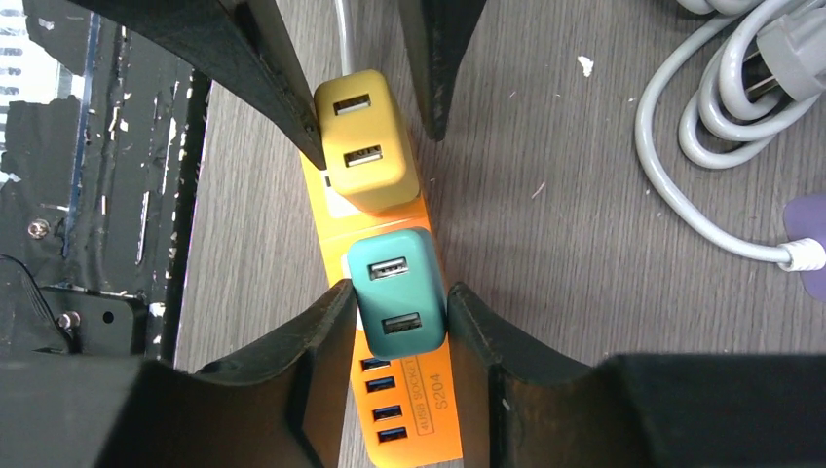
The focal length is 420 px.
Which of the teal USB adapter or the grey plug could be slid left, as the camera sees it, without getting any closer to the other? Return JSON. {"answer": "the teal USB adapter"}
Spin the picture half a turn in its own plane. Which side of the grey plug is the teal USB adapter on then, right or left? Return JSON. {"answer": "right"}
